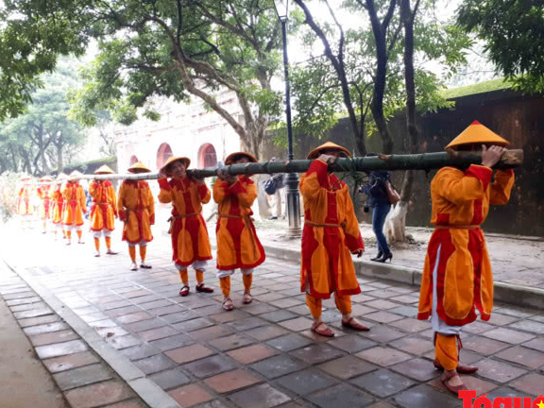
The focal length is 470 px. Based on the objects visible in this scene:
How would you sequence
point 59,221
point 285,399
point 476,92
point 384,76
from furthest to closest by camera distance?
1. point 59,221
2. point 476,92
3. point 384,76
4. point 285,399

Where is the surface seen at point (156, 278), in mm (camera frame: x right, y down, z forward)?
(-1877, 1204, 7645)

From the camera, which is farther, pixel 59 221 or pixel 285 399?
pixel 59 221

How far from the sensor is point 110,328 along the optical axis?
5.05 m

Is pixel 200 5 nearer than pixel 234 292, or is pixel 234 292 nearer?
pixel 234 292

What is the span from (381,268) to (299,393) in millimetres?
3981

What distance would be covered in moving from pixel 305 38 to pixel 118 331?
22.5ft

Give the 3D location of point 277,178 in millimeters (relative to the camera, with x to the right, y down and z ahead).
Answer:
(157, -774, 14077)

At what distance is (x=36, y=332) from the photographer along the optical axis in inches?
195

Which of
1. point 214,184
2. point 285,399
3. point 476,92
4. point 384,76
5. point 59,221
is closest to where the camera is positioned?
point 285,399

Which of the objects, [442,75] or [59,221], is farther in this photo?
[59,221]

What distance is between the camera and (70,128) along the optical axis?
33.8 m

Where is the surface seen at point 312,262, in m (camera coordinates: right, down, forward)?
(0.39, 0.56, 4.51)

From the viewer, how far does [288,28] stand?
13.5 metres

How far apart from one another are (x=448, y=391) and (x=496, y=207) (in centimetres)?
755

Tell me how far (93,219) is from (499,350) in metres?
8.52

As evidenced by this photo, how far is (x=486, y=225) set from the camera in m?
9.96

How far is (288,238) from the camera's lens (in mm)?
10642

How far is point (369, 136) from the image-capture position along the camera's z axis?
12.2 meters

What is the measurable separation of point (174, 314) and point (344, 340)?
2.14m

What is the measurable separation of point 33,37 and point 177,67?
5.58m

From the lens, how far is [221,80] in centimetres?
1304

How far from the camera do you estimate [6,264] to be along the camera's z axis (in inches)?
374
